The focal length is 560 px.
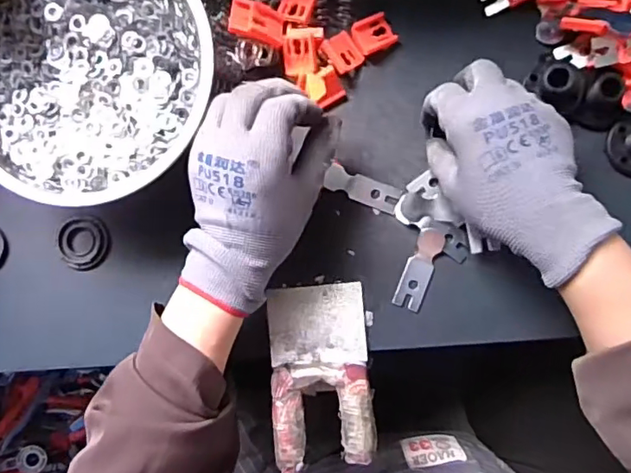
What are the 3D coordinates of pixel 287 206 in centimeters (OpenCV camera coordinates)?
(-1.8, -1.9, 35.6)

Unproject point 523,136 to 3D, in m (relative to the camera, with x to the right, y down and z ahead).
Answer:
(0.127, -0.060, 0.348)

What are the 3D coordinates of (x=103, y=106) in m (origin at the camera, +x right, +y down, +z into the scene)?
(-0.149, -0.091, 0.394)

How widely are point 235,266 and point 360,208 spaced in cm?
12.7

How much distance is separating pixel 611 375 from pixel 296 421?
21.3 cm

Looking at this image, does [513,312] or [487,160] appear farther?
[513,312]

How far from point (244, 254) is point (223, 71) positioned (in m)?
0.162

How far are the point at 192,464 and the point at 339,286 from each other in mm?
172

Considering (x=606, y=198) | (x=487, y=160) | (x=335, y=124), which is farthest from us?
(x=606, y=198)

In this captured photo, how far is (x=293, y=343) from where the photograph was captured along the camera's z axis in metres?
0.427

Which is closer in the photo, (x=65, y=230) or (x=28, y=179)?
(x=28, y=179)

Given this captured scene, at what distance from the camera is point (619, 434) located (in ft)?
1.168

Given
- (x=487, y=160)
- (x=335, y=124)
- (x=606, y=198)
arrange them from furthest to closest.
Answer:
(x=606, y=198), (x=335, y=124), (x=487, y=160)

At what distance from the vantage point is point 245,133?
0.337 m

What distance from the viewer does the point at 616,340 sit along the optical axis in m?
0.341

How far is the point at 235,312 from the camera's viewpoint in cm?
36.6

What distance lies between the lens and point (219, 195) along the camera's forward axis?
0.343 metres

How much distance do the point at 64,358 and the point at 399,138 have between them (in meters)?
0.326

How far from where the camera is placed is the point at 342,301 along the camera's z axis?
42.9 centimetres

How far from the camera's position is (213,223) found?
1.170 ft

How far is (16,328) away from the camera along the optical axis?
0.455 meters

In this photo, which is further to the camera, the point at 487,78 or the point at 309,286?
the point at 309,286
